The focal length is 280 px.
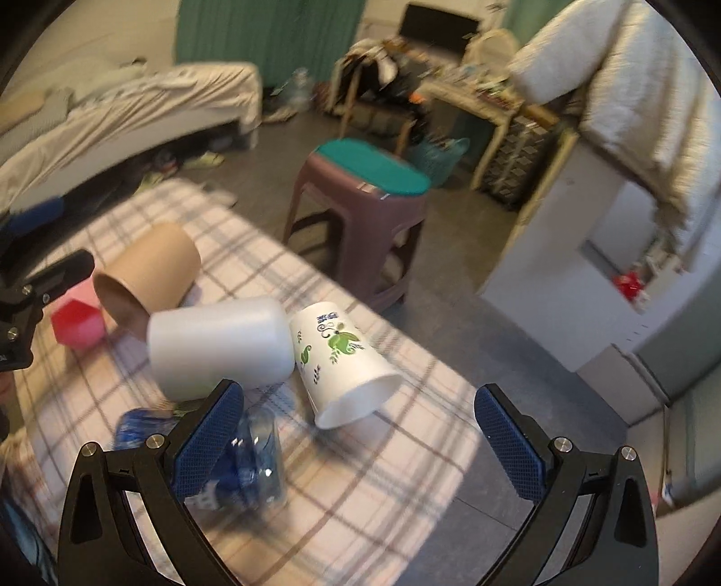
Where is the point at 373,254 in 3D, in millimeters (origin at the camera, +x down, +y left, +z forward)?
(-116, -30, 667)

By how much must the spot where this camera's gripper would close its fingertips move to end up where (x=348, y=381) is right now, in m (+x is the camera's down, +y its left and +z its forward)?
(0.014, 0.009, 0.044)

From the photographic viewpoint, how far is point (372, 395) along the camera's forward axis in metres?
0.22

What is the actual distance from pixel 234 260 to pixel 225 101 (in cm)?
149.3

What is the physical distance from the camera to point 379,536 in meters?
0.16

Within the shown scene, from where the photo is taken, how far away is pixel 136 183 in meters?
1.08

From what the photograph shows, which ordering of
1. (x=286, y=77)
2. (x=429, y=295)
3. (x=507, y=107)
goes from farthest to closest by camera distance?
(x=286, y=77)
(x=507, y=107)
(x=429, y=295)

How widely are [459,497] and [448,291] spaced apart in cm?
79.0

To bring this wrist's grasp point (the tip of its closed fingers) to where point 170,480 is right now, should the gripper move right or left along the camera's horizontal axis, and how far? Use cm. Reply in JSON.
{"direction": "left", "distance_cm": 5.2}

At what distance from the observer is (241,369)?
0.18 m

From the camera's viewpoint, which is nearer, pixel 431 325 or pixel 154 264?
pixel 154 264

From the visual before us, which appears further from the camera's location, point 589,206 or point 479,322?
point 479,322

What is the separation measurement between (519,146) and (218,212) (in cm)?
195.2

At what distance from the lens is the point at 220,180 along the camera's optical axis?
1258mm

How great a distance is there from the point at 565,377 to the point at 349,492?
1.23 meters

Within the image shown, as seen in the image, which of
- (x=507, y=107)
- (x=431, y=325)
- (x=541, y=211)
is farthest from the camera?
(x=507, y=107)

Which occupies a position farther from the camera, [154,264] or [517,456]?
[154,264]

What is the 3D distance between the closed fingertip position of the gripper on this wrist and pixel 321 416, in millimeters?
72

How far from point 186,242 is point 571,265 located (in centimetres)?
106.4

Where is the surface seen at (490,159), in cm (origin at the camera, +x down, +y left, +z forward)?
(-104.8, -95.4, 168.7)

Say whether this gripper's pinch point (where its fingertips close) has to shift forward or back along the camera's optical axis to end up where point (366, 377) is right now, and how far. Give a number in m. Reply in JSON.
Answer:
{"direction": "forward", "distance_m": 0.046}

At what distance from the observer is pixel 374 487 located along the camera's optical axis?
0.18 meters

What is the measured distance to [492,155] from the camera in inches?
64.67

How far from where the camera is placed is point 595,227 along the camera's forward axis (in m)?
0.65

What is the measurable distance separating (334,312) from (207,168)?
161.3 centimetres

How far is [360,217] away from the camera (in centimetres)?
60.1

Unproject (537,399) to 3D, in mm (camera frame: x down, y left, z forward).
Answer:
(375, -682, 871)
